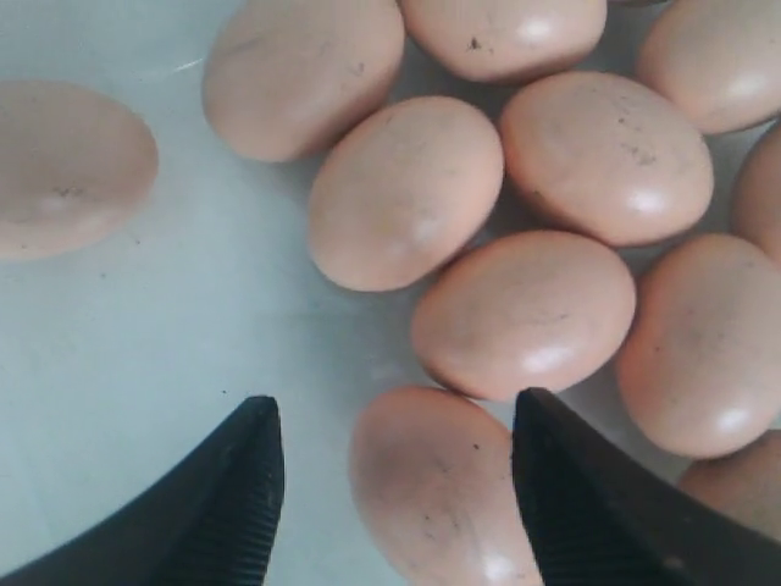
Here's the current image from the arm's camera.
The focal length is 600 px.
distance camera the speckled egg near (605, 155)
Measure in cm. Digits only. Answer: 14.5
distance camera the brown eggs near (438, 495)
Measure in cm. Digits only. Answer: 13.2
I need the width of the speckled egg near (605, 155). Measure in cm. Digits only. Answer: 3.8
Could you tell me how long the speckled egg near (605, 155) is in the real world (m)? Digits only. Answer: 0.056
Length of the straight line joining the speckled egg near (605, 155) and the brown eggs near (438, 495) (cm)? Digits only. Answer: 8.8
